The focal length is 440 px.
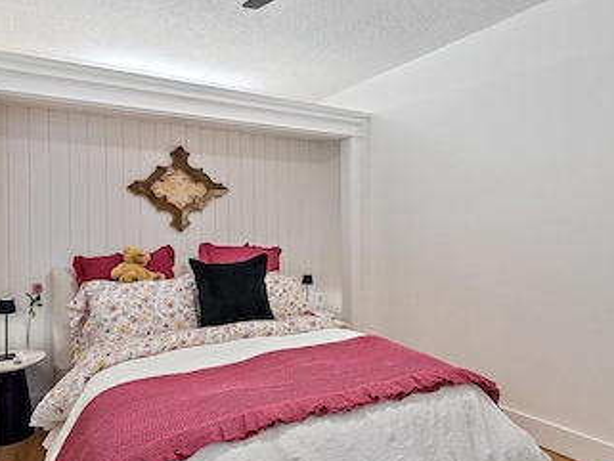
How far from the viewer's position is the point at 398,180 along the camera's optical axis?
11.6 ft

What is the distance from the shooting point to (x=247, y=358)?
1977mm

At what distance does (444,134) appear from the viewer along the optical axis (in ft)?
10.5

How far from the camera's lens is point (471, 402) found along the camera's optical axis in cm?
172

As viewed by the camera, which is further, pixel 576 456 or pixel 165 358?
pixel 576 456

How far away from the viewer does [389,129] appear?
3.64m

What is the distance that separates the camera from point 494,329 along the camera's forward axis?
2.85m

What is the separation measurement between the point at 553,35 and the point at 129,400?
2.84 metres

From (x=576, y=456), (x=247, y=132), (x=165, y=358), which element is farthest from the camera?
(x=247, y=132)

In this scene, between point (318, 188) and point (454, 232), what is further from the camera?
point (318, 188)

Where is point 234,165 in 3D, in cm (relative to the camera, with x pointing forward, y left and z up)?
(361, 60, 52)

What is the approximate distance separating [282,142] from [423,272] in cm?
163

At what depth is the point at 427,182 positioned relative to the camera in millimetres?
3315

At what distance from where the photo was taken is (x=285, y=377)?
1725mm

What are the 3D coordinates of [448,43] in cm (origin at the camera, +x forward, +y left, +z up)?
(312, -97, 129)

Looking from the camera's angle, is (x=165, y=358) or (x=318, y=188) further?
(x=318, y=188)

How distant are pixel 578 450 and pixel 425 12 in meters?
2.61

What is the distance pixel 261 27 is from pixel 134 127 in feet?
3.89

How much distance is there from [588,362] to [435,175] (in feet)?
4.98

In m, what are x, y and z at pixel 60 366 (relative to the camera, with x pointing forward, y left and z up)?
(2.75, 1.56, -0.86)

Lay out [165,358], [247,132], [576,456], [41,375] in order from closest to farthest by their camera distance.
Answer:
[165,358]
[576,456]
[41,375]
[247,132]

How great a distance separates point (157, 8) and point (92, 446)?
7.21 feet

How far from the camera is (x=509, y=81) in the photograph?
2.78 metres
